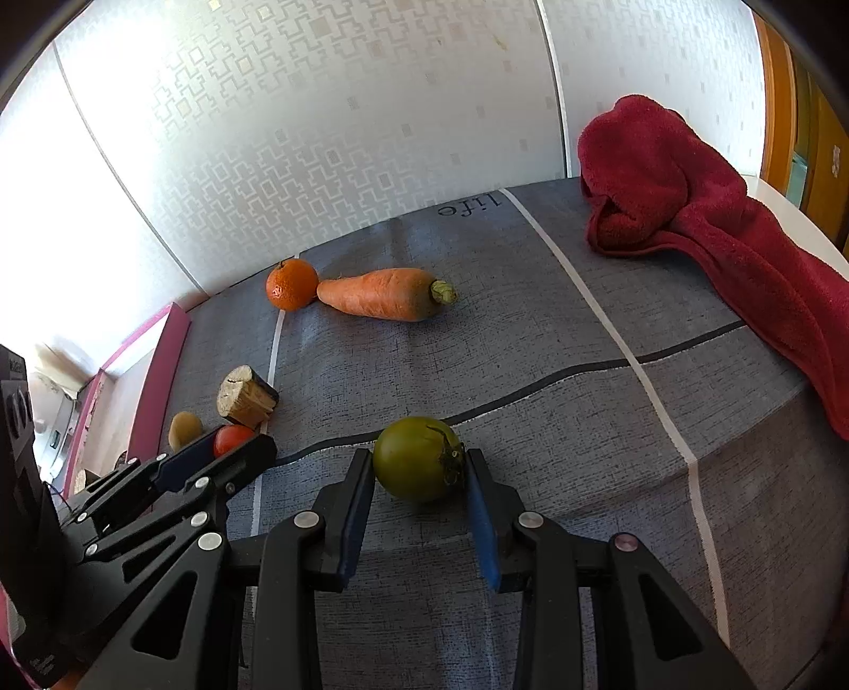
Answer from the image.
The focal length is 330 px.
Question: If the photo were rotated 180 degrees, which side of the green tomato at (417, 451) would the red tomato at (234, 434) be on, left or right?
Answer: Right.

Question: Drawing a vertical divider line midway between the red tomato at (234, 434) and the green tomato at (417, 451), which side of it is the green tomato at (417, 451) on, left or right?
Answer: Right.

